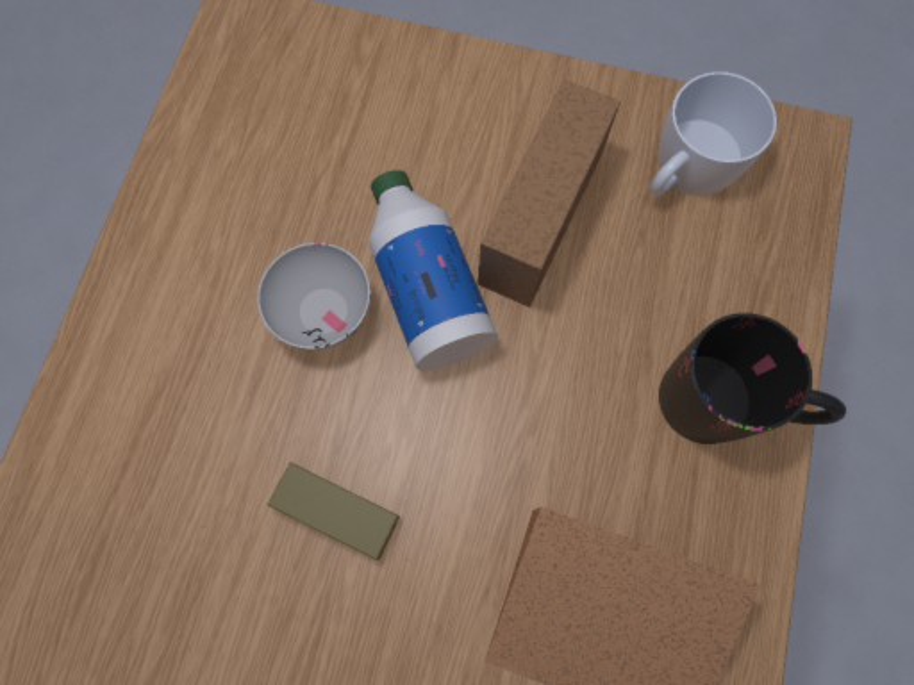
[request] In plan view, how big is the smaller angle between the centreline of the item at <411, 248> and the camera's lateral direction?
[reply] ~69°
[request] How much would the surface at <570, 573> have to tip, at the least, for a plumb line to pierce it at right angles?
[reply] ~27°
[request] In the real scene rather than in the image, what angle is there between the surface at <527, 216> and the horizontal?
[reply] ~0°
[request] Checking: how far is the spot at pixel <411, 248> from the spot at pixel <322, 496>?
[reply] ~19 cm
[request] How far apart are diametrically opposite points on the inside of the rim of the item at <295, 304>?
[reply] ~8 cm
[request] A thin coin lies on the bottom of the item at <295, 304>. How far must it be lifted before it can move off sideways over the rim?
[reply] ~4 cm
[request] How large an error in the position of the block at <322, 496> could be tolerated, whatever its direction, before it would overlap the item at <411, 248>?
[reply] ~10 cm
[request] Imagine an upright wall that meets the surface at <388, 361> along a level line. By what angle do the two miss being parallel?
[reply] ~90°
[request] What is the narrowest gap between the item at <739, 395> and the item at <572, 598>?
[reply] ~8 cm
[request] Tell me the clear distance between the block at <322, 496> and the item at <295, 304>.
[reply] ~8 cm
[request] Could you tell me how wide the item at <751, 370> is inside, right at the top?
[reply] ~7 cm
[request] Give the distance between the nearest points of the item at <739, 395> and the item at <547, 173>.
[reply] ~11 cm
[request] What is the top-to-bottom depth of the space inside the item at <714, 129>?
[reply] ~5 cm
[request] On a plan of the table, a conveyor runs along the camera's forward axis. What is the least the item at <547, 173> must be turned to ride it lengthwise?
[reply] ~26°
